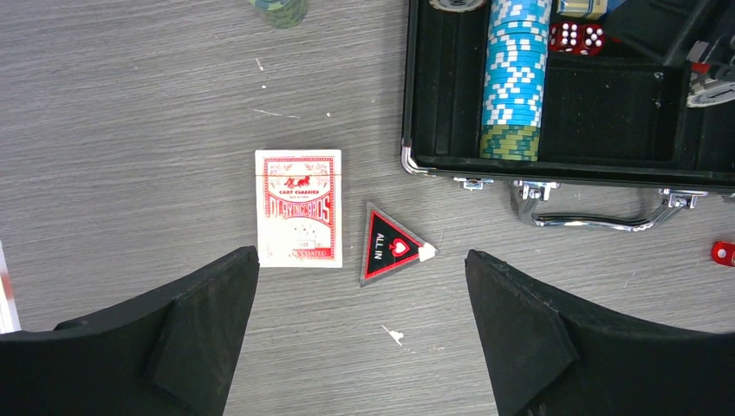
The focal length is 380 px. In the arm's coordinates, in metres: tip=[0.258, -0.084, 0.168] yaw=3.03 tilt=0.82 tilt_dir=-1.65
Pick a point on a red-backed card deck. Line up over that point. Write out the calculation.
Red-backed card deck: pixel (297, 173)
Where the gripper would land: (367, 223)
Gap right in the image ≈ -0.053 m
Gap up in the image ≈ 0.038 m
Image right, in the arm's axes = (cos(yaw), sin(yaw)) = (cos(3.03), sin(3.03)) = (-0.994, 0.111)
Image up, in the arm's axes = (-sin(yaw), cos(yaw)) = (-0.111, -0.994)
Move = gap right × image right + gap up × image up = -0.053 × (-0.994, 0.111) + 0.038 × (-0.111, -0.994) = (0.048, -0.044) m
Goal = tip + move = (0.258, -0.084) + (0.048, -0.044) = (0.306, -0.128) m
Length of the move = √(0.048² + (-0.044)²) = 0.065 m
Already lined up (within 0.02 m)? 0.065 ≥ 0.02, so no
